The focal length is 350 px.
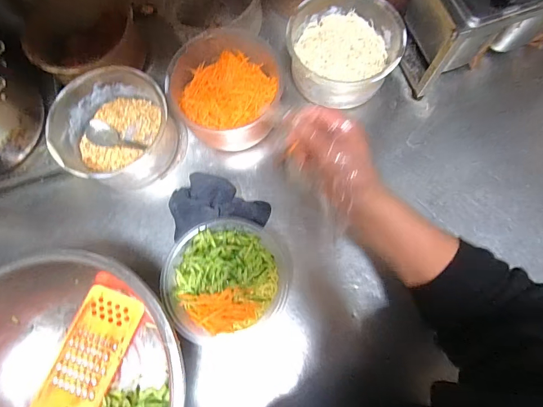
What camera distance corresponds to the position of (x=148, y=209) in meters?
0.568

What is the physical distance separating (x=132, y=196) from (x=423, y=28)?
55.8 cm

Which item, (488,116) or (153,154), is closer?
(153,154)

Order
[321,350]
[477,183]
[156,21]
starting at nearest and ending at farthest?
1. [321,350]
2. [477,183]
3. [156,21]

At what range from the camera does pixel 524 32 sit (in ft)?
1.812

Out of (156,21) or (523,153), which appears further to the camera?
(156,21)

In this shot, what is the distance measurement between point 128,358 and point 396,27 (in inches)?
25.37

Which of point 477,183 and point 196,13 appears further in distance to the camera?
point 196,13

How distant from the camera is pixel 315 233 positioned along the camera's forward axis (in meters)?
0.548

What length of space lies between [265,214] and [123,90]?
1.008 feet

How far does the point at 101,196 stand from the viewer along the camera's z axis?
1.870ft

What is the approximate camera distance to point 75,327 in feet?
1.651

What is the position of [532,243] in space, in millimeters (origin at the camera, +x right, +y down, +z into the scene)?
(397, 61, 537)

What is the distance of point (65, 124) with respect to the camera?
1.762 feet

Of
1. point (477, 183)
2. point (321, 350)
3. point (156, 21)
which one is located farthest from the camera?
point (156, 21)

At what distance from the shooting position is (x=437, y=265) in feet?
1.146

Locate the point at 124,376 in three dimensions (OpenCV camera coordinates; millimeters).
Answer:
(-216, 253, 517)

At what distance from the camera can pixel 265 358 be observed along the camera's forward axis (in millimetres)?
647

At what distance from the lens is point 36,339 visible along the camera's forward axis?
53.6cm

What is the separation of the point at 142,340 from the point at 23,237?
26.4 centimetres

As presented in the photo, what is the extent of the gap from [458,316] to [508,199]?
298 millimetres

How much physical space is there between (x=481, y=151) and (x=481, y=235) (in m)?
0.137

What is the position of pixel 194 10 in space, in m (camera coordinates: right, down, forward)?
(-0.144, -0.357, 0.638)
